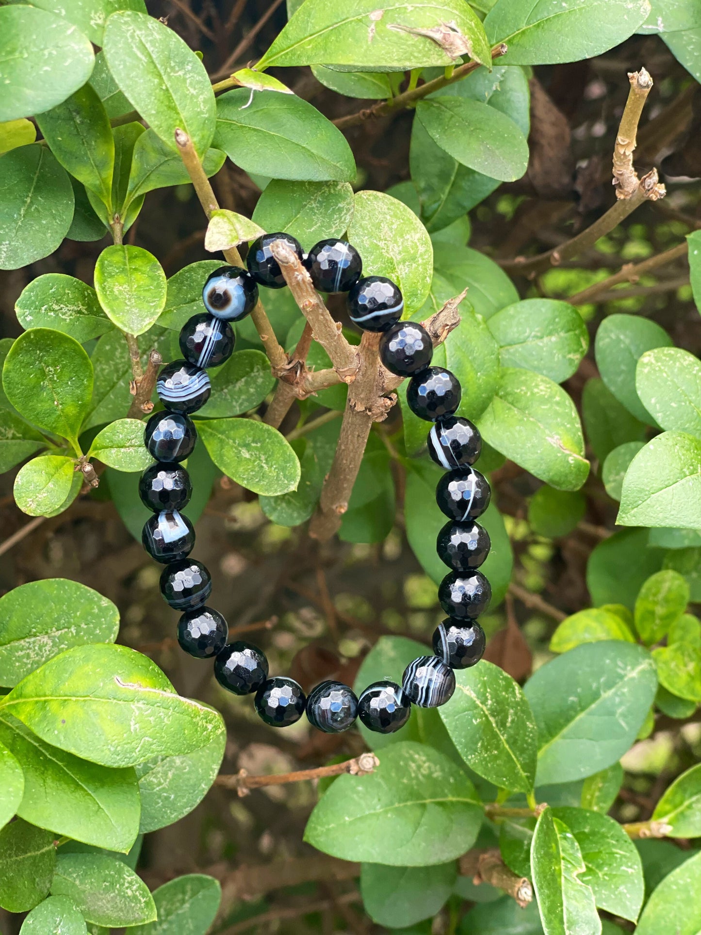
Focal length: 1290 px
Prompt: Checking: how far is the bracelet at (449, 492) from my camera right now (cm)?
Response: Somewhere near 20.3 cm.

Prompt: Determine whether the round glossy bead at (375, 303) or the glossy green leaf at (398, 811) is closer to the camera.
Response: The nearer one is the round glossy bead.

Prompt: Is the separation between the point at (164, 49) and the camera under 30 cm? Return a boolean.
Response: true

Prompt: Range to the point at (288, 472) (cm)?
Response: Its depth is about 19.7 cm.

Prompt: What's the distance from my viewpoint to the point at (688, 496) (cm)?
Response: Estimated at 19.4 cm.

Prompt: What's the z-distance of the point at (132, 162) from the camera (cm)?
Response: 19.2 cm.

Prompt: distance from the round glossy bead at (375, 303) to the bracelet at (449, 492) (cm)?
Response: Close to 3.5 cm.

